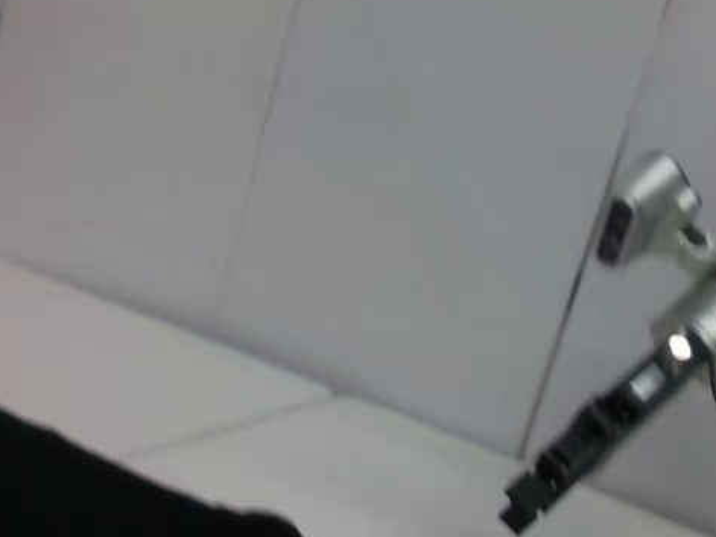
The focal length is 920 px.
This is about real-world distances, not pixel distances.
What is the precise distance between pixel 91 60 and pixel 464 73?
16.24 inches

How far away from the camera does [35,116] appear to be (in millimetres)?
1037

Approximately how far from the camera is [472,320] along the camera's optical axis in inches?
33.72

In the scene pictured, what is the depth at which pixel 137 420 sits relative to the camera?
0.70 metres

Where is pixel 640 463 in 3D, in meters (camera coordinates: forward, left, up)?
(0.805, -0.245, -0.169)

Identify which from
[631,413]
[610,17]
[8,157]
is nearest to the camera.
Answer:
[631,413]

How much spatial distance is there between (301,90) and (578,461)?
0.52 metres

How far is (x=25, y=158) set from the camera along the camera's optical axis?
3.436 ft

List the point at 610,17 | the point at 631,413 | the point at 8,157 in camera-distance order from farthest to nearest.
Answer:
1. the point at 8,157
2. the point at 610,17
3. the point at 631,413

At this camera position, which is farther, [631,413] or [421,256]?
[421,256]

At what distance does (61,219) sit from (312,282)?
0.31 metres

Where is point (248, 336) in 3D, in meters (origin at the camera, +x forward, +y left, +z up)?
(0.954, 0.113, -0.071)

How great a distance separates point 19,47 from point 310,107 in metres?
0.36

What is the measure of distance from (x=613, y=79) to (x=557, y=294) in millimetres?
190

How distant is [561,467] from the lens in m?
0.53

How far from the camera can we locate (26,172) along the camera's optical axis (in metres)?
1.05

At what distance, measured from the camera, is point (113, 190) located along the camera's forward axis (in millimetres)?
1007

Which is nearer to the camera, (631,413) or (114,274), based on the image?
(631,413)

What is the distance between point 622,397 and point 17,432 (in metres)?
0.38

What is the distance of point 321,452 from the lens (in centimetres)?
72.9

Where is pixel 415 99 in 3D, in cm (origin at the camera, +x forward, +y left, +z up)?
(87.4, -5.4, 15.8)

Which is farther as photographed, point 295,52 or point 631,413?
point 295,52

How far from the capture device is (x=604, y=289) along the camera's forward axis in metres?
0.81
